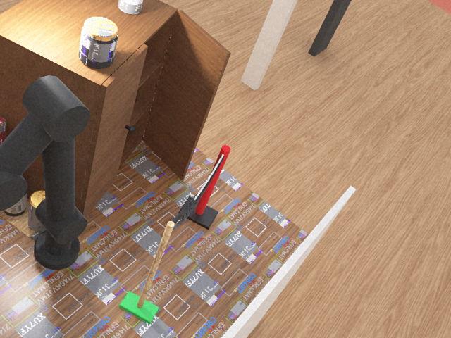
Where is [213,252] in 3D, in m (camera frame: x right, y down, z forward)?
(-0.037, 0.265, 1.735)

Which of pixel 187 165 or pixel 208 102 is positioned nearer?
pixel 208 102

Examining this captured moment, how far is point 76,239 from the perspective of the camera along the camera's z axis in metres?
1.577

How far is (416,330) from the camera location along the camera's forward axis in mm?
2529

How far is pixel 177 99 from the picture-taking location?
1741 mm

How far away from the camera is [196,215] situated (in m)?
1.796

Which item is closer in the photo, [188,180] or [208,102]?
[208,102]

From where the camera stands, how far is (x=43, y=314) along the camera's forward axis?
1439mm

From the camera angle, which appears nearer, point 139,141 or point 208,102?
point 208,102

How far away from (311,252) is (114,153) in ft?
4.434

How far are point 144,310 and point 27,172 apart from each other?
0.520m

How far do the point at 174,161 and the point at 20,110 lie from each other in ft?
1.942

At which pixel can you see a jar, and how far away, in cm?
[98, 42], 124.7 cm

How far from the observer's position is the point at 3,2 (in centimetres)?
323.8

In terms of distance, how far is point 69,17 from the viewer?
1.408m

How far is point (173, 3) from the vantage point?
3.790 meters

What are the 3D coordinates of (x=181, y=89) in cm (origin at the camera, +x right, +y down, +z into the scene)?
(-13.7, -24.9, 170.7)

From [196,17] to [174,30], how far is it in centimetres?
221.5
